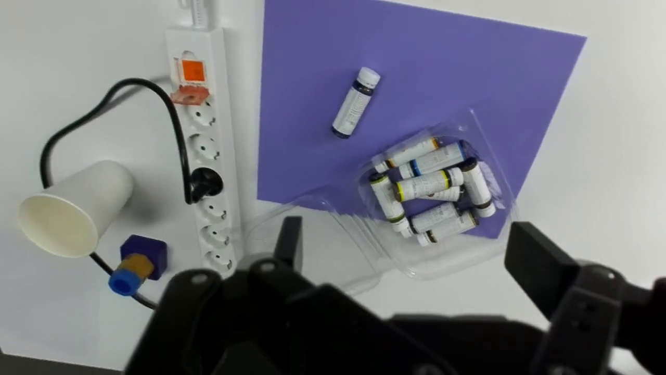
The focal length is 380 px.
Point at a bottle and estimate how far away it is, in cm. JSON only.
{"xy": [361, 90], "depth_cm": 40.8}
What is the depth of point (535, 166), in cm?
46.3
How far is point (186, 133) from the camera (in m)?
0.435
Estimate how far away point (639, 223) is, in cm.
49.3
